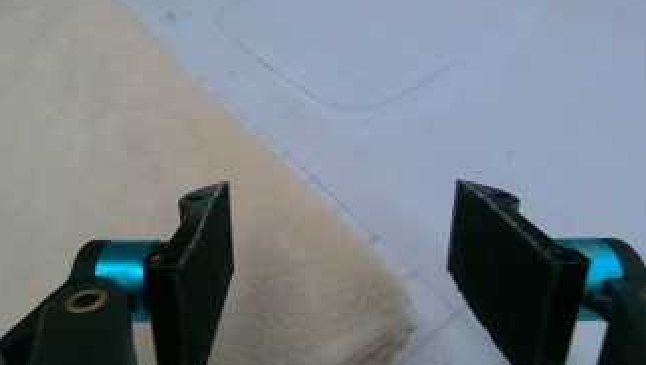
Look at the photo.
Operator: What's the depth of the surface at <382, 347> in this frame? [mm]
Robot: 113 mm.
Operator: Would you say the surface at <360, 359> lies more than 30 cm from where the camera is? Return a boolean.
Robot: False
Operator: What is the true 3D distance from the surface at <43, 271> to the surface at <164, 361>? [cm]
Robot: 12.6 cm.
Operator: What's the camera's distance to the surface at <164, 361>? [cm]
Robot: 6.9 cm.
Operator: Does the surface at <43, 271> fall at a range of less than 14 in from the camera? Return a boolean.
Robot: True
